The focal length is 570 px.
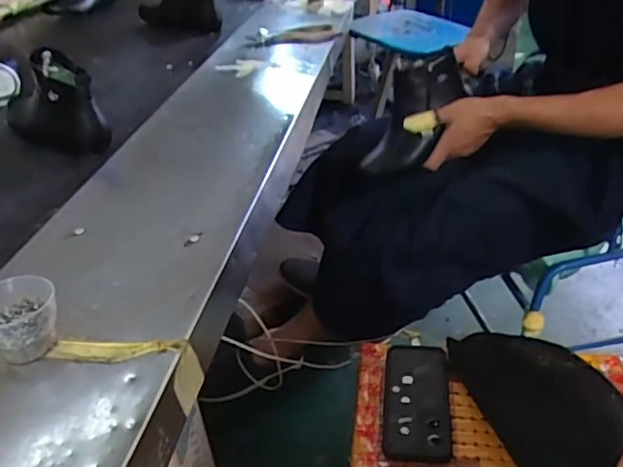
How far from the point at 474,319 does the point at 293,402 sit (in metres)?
0.55

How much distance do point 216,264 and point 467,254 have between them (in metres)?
0.56

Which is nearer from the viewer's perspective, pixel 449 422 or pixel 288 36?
pixel 449 422

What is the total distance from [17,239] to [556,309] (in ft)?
4.32

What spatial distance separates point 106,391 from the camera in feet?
1.46

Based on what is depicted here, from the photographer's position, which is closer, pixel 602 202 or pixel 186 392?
pixel 186 392

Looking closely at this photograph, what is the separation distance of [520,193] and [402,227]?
8.49 inches

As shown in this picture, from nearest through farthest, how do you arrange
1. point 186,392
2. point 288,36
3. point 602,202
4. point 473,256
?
1. point 186,392
2. point 602,202
3. point 473,256
4. point 288,36

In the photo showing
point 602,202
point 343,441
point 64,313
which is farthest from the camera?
point 343,441

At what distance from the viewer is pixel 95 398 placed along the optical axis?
43.9 cm

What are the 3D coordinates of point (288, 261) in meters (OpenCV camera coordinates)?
(-0.060, 0.076, 1.535)

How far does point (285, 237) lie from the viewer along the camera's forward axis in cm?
154.3

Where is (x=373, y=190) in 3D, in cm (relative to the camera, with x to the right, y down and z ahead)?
(11.6, -8.0, 104.5)

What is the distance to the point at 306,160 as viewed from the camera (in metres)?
2.28

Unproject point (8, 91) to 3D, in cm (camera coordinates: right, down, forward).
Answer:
(-53.9, -25.3, 103.5)

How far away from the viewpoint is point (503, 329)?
1.56 m

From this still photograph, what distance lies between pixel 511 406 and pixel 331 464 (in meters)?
0.60

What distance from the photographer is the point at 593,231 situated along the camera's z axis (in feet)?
2.97

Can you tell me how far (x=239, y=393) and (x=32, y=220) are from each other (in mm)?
732

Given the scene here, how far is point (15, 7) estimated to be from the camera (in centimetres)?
152.6

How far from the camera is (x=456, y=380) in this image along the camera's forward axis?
72.7 centimetres

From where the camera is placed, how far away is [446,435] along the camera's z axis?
662mm

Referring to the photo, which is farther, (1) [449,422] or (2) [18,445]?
(1) [449,422]
